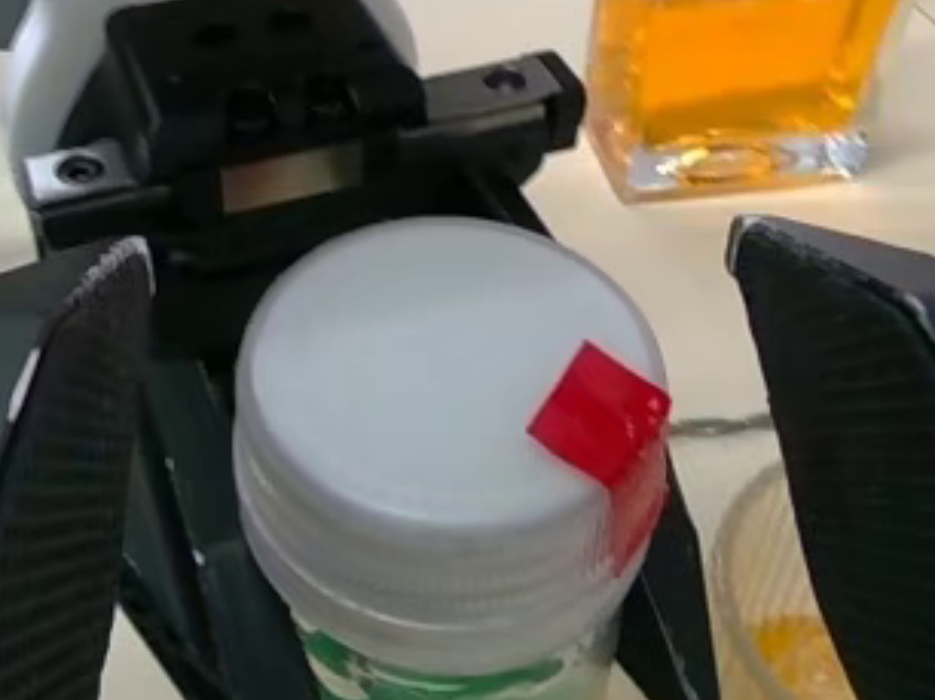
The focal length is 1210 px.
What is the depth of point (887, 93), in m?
0.475
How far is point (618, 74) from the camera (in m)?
0.416
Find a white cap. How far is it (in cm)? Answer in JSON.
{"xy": [414, 524], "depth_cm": 9.5}
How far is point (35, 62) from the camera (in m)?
0.164
